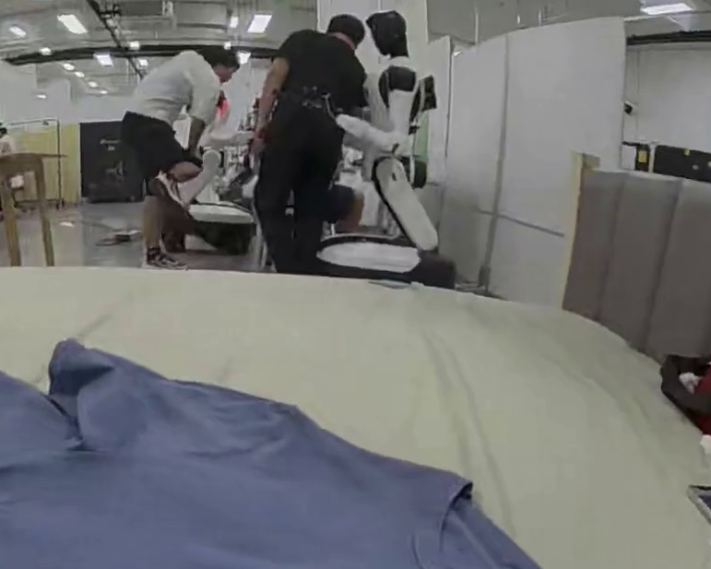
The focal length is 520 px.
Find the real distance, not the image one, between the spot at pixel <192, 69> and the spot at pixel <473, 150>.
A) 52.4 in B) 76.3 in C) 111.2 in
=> B
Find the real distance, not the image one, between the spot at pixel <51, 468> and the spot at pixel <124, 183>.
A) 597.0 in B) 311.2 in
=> B
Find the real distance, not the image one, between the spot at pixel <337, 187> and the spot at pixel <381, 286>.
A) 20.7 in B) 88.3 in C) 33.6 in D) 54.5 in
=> B
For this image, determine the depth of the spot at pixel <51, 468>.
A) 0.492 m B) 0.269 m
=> B
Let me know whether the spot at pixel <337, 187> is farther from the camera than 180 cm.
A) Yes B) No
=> A
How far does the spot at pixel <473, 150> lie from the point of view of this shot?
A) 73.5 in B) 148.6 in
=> B
